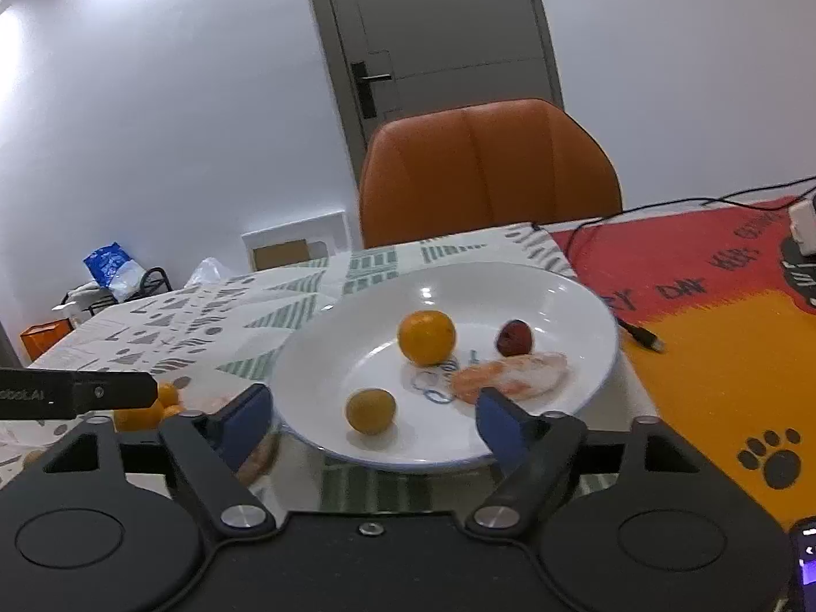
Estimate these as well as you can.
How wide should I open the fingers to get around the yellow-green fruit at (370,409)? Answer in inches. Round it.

approximately 1 in

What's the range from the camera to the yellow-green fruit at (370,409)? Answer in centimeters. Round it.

approximately 23 cm

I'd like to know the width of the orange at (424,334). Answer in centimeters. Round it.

approximately 4 cm

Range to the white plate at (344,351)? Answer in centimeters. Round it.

approximately 30 cm

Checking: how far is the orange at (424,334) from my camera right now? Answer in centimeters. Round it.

approximately 27 cm

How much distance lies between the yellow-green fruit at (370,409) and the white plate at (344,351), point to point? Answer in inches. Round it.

approximately 3 in

